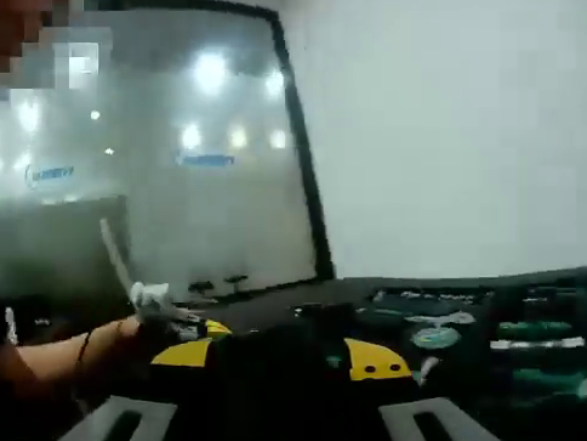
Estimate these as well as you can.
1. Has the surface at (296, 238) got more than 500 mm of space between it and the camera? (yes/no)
yes
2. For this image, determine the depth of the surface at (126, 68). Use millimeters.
810 mm
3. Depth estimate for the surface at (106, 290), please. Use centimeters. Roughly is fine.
70 cm
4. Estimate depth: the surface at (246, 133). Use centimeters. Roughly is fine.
103 cm
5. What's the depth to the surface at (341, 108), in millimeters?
903 mm
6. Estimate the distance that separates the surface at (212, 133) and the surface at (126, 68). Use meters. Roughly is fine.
0.54 m
